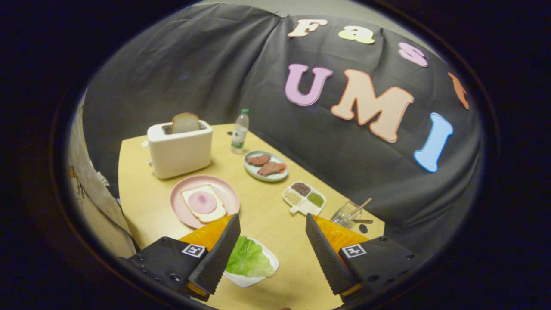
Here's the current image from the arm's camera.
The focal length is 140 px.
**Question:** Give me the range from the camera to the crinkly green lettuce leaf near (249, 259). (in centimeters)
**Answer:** Roughly 25.1 cm from the viewpoint.

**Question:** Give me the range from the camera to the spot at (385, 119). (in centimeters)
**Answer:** Roughly 45.5 cm from the viewpoint.

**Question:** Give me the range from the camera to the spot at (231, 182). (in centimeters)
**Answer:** Roughly 48.5 cm from the viewpoint.

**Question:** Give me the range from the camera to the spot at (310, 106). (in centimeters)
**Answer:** Roughly 67.3 cm from the viewpoint.

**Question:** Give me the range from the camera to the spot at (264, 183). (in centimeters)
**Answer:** Roughly 53.8 cm from the viewpoint.

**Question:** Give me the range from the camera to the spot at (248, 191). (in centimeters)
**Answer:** Roughly 47.2 cm from the viewpoint.

